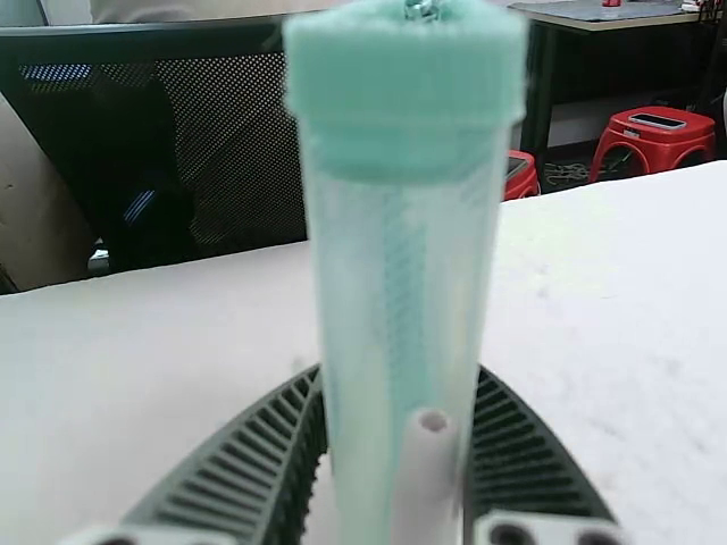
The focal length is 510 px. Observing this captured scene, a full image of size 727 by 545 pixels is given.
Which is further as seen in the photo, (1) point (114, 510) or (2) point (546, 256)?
(2) point (546, 256)

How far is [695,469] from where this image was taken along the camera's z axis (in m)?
0.264

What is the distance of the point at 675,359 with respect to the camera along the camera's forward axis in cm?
33.0

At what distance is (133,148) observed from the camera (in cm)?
55.6

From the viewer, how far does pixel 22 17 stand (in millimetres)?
1416

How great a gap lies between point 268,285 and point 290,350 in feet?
0.274

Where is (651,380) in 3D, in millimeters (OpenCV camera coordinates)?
(176, 64, 318)

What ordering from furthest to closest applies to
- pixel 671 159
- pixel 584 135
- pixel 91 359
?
pixel 584 135 → pixel 671 159 → pixel 91 359

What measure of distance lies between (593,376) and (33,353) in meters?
0.388

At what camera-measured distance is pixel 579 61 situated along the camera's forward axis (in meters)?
2.086

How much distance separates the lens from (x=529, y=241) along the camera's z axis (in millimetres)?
471

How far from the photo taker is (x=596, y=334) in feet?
1.176

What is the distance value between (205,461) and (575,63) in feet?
7.730

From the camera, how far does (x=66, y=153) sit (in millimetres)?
551

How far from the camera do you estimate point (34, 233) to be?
1.089 meters

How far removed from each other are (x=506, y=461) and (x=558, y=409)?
22.6 centimetres

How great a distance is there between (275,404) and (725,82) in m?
2.153

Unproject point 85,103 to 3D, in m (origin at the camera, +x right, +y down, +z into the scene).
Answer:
(-0.269, -0.167, 0.494)

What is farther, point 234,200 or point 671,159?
point 671,159

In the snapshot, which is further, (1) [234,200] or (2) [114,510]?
(1) [234,200]

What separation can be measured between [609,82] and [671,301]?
209.9 cm

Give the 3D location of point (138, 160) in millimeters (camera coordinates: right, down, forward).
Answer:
(-253, -130, 573)

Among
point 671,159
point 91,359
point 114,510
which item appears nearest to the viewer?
point 114,510
